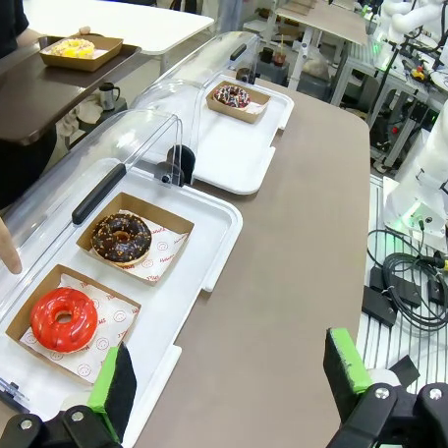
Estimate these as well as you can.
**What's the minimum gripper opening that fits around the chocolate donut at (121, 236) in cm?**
8.9 centimetres

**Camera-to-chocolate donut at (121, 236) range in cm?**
53.8 centimetres

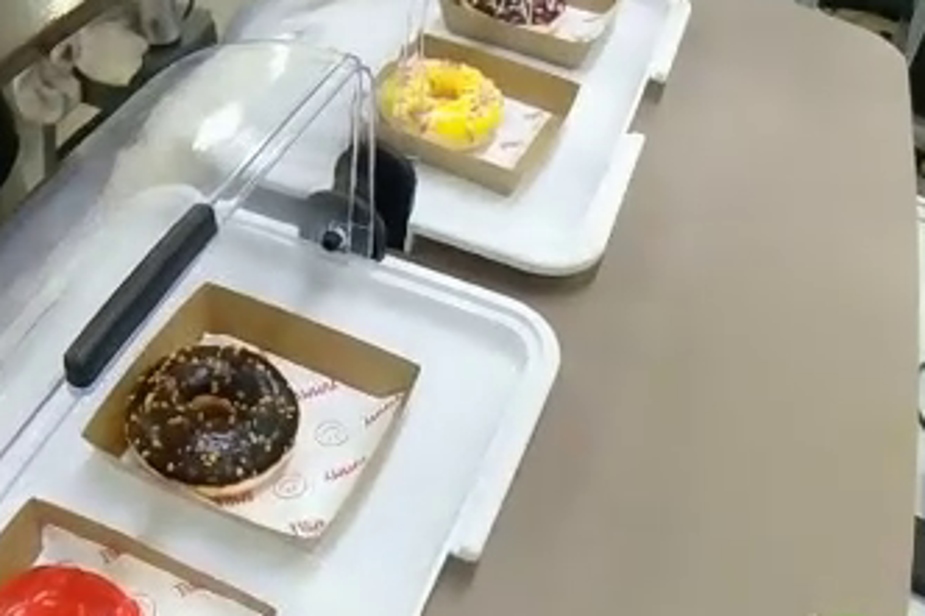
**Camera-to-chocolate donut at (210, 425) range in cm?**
51.9 centimetres

